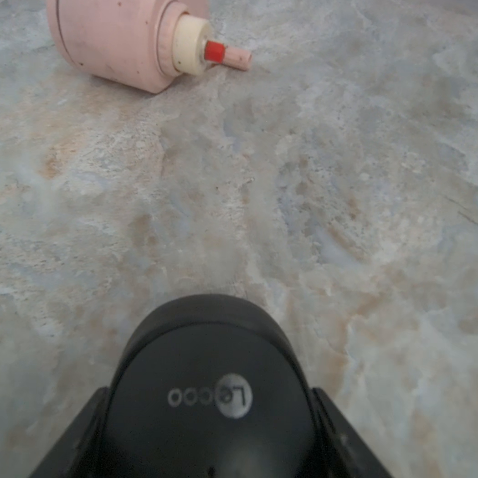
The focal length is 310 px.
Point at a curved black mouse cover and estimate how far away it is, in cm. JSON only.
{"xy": [211, 423], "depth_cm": 6.5}
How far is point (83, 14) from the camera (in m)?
0.15
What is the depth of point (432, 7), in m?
0.28
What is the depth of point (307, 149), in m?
0.17
